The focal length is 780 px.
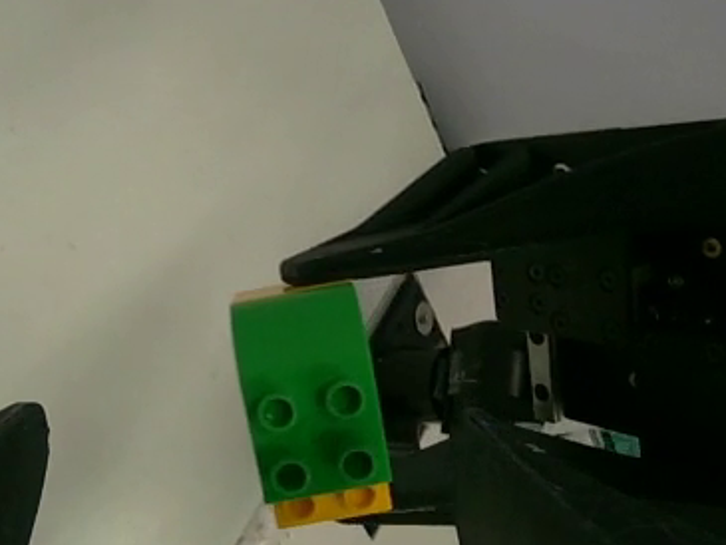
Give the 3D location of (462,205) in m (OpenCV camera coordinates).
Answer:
(0.026, -0.018, 0.217)

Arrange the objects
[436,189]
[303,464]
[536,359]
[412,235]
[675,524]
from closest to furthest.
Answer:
[675,524] → [303,464] → [412,235] → [436,189] → [536,359]

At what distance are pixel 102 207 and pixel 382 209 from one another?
0.25m

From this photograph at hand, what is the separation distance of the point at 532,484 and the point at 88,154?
377 mm

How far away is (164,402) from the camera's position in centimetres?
45.2

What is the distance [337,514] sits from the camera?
0.620 ft

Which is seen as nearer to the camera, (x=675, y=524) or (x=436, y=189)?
(x=675, y=524)

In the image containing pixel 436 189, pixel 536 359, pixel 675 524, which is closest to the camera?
pixel 675 524

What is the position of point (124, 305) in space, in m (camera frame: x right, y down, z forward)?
(-0.137, 0.019, 0.435)

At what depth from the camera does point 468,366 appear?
56.3 cm

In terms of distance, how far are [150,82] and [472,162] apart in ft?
0.95

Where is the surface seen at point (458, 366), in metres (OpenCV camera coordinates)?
(0.069, 0.070, 0.579)

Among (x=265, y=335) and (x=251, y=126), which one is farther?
(x=251, y=126)

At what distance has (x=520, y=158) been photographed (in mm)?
229

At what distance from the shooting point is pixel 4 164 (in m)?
0.38

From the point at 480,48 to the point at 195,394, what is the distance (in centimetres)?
44.6

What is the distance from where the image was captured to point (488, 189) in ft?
0.73

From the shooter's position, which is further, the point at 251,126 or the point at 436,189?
the point at 251,126

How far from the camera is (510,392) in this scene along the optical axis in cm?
53.2

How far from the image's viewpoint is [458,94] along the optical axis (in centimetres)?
78.9

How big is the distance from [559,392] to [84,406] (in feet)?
0.86

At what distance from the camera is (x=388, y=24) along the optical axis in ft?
2.32

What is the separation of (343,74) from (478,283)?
278 mm
